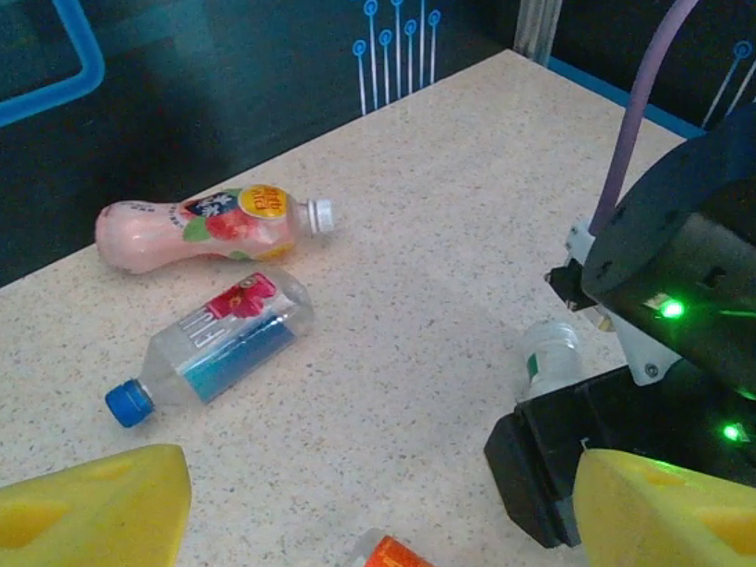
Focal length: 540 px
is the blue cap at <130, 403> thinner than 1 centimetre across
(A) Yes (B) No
B
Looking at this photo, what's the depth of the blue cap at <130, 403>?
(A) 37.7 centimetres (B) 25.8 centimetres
A
